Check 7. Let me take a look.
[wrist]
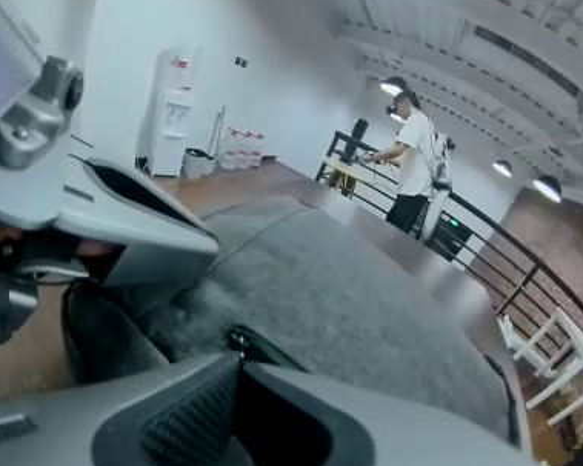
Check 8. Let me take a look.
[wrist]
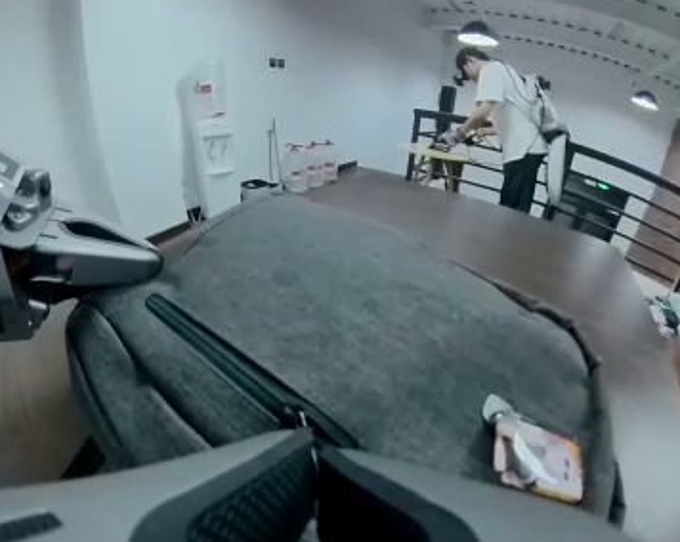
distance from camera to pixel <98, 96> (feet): 4.3
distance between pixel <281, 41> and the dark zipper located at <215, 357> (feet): 10.8
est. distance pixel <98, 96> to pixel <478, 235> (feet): 7.1
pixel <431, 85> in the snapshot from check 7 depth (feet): 15.1
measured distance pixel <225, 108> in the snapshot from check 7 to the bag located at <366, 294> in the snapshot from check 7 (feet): 9.8
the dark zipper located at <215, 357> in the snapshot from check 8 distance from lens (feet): 0.5
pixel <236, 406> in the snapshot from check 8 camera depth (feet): 0.4
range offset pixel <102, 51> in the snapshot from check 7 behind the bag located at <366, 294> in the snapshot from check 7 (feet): 2.9
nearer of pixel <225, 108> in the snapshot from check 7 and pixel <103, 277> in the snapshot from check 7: pixel <103, 277> in the snapshot from check 7
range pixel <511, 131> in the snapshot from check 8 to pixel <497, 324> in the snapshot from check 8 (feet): 6.3
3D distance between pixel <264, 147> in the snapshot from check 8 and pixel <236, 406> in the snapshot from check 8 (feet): 9.9
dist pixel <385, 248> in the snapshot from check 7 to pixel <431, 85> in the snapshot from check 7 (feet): 19.8
